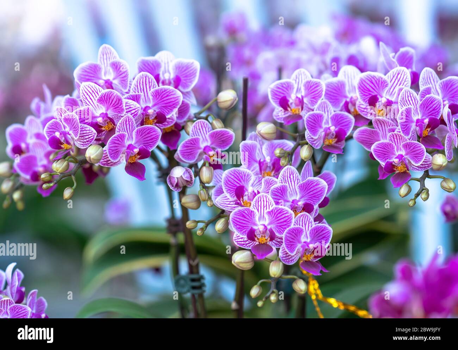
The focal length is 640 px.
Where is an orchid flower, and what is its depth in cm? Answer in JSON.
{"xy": [306, 244], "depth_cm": 50.0}
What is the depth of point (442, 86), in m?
0.527
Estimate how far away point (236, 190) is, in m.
0.515
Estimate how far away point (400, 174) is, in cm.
52.1
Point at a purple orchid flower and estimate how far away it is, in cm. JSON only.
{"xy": [173, 77], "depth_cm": 54.3}
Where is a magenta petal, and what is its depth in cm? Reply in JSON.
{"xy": [185, 73], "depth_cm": 54.7}
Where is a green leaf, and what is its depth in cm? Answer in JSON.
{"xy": [113, 308], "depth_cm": 63.2}
